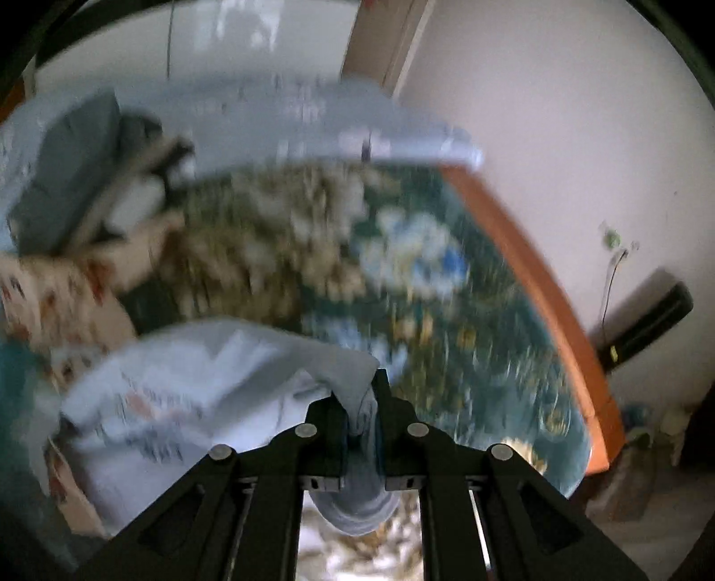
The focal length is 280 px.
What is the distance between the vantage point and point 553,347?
41.1 cm

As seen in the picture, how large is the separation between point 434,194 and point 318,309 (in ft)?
1.28

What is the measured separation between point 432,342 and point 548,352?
247 millimetres

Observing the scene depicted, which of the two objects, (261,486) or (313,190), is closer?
(261,486)

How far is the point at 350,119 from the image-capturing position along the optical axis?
59.1cm

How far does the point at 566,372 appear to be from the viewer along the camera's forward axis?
39.4 centimetres

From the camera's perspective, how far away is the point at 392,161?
0.59 metres

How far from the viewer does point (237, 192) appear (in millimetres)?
424

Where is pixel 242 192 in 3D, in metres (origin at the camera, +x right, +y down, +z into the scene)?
(-0.201, -0.196, 0.427)

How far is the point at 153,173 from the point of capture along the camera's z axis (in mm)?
344

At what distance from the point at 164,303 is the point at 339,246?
26.3 centimetres

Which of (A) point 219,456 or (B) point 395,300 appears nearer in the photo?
(A) point 219,456

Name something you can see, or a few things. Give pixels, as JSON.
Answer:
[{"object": "light blue garment", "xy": [201, 380]}]

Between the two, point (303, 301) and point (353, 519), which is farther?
point (303, 301)

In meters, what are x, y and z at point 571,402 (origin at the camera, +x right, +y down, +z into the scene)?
(0.394, 0.181, 0.368)

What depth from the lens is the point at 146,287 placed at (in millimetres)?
292

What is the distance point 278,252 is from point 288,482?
0.35 m

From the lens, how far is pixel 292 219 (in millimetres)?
415
